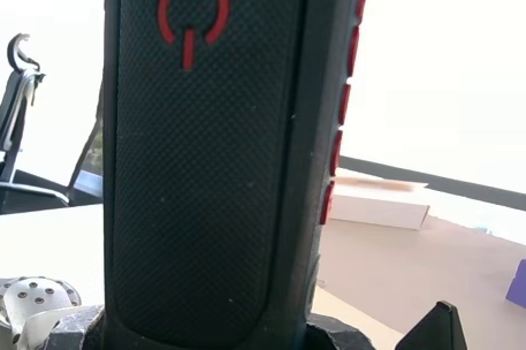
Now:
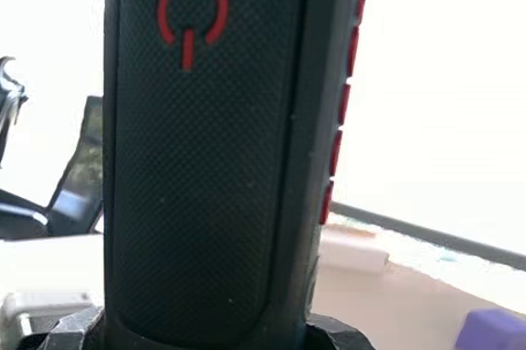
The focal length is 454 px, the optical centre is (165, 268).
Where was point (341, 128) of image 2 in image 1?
on the gripper
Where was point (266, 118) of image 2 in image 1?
on the gripper
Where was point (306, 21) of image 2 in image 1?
on the gripper
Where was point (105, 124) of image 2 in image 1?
on the gripper
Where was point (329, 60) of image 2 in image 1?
on the gripper
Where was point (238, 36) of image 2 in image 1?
on the gripper
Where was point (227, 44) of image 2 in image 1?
on the gripper
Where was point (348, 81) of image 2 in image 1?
on the gripper
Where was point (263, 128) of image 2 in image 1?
on the gripper
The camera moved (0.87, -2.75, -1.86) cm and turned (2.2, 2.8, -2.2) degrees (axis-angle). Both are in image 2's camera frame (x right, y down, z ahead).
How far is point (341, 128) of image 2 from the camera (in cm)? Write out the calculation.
In image 1: it moves with the camera, so can't triangulate
Estimated depth ≈ 6.5 cm
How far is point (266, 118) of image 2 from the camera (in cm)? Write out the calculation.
In image 1: it moves with the camera, so can't triangulate
Estimated depth ≈ 5.8 cm
